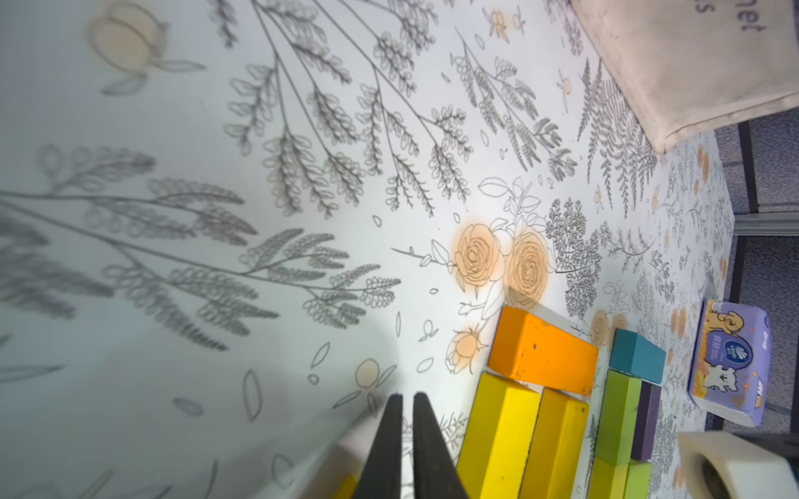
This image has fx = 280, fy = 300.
does the gripper need to shift left to line up with the bright yellow block located at column 497, row 437
Answer: no
In a straight line, how far is the lime green block located at column 622, row 387 from the fingertips in cm? Leave out the unit.
Answer: 20.6
Estimate how far from the lens the bright yellow block located at column 497, row 437 is. (in cm) Leave out the unit.
Answer: 11.8
what's the forward distance to the teal block located at column 636, row 357 from the fingertips along the tool axis
(in cm) Leave out the unit.
Answer: 9.4
